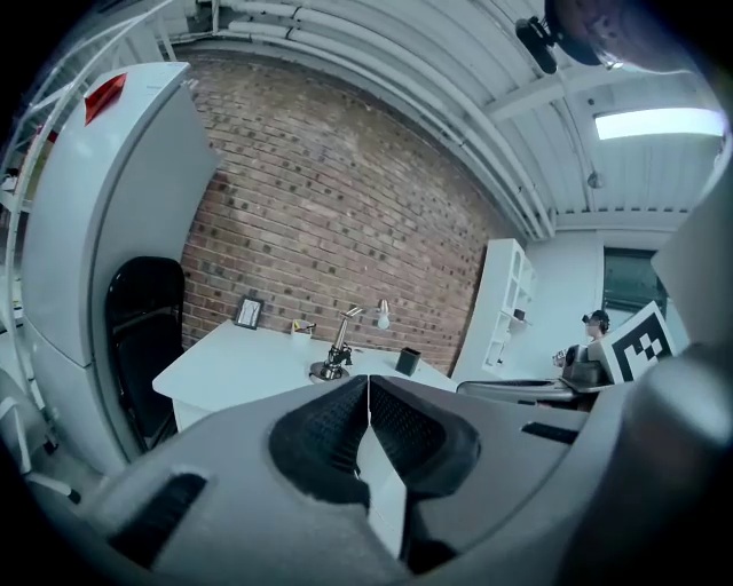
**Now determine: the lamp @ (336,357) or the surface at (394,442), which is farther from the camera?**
the lamp @ (336,357)

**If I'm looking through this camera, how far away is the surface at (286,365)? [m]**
0.580m from the camera.

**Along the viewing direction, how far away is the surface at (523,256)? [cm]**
Maybe 130.9cm.

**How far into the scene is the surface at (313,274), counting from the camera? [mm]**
Its depth is about 897mm.

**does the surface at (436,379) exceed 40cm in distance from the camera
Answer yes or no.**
yes

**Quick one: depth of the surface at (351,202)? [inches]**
Maybe 36.6in.

